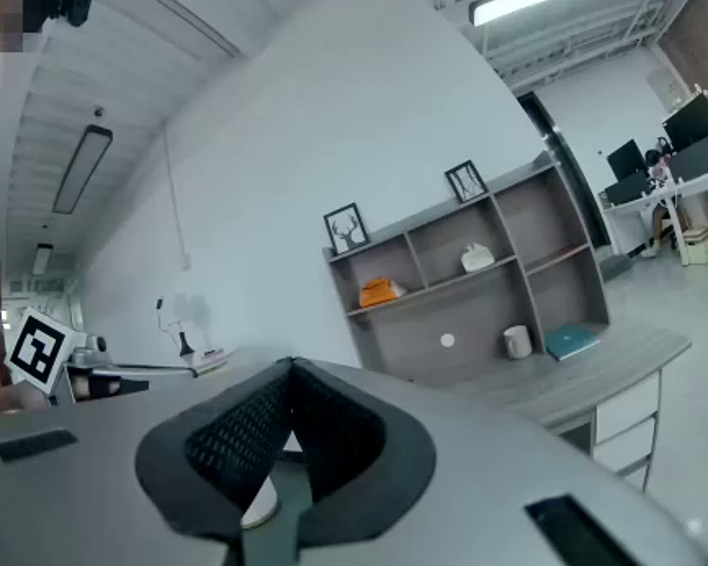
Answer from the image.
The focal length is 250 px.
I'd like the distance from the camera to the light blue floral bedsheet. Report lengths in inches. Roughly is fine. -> I can't find the light blue floral bedsheet in this picture.
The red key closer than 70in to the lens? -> I can't see the red key here.
At which pixel can you see an orange pack, and how far away, in inches? -> (381, 293), 36in
